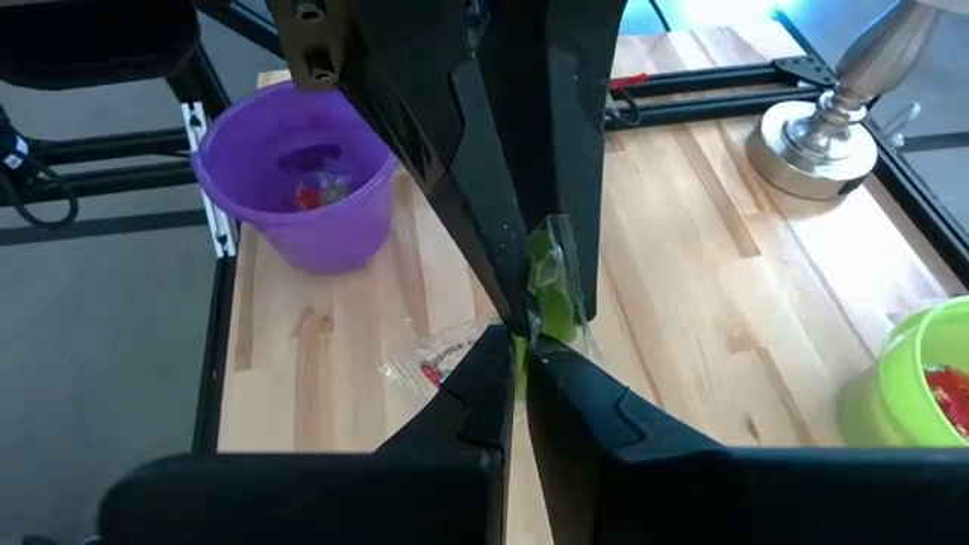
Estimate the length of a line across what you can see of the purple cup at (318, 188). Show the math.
Actual span ≈ 17.6 cm
Opposite edges: (234, 104), (378, 248)
Span in the image = √((378 − 234)² + (248 − 104)²) = 204 px
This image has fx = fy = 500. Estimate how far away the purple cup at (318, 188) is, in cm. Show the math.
Distance = focal length × actual span / span in the image = 500 × 17.6 / 204 = 43.1 cm
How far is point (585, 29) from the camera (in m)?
0.090
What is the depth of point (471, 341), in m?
0.457
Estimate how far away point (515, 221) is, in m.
0.092
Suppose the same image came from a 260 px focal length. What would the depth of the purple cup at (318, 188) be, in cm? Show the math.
Distance = focal length × actual span / span in the image = 260 × 17.6 / 204 = 22.4 cm
